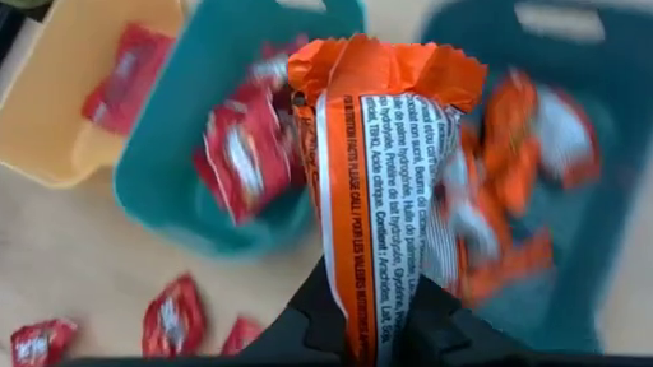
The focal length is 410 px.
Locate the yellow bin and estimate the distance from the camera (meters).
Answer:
(51, 102), 0.396 meters

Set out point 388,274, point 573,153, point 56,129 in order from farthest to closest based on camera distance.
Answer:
point 56,129, point 573,153, point 388,274

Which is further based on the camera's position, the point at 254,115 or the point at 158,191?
the point at 158,191

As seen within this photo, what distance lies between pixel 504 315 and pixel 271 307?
0.547ft

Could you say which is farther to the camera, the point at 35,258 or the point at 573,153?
the point at 35,258

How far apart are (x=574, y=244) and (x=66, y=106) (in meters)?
0.457

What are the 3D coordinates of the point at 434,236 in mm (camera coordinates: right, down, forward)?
(71, 35, 272)

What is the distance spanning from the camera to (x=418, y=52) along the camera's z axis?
0.086m

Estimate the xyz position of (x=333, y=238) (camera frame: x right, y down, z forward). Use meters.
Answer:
(0.001, 0.010, 0.073)

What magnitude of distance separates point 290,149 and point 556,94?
184 millimetres

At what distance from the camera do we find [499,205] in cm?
25.7

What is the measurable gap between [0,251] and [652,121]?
1.870 ft

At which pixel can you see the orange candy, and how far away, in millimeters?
(376, 204), 73 millimeters

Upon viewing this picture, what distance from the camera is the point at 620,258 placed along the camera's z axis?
0.847 ft

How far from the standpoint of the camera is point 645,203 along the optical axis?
0.263 meters

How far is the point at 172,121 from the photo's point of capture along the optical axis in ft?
1.086

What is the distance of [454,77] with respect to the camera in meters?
0.090

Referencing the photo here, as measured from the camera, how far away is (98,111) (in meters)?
0.411

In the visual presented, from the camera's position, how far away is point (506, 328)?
0.259 metres
